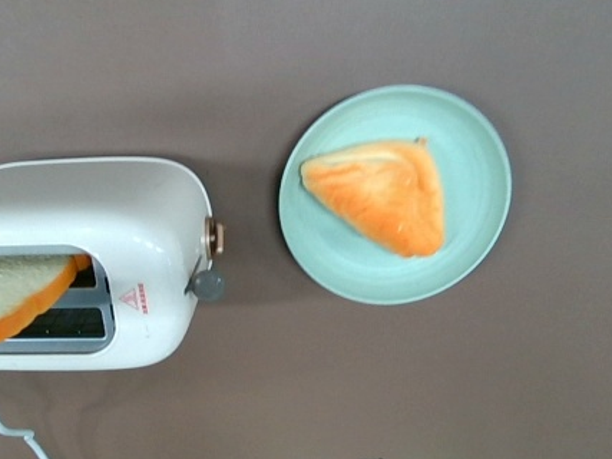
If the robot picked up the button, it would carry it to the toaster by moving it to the left in the frame.
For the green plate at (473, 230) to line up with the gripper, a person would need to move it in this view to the left.
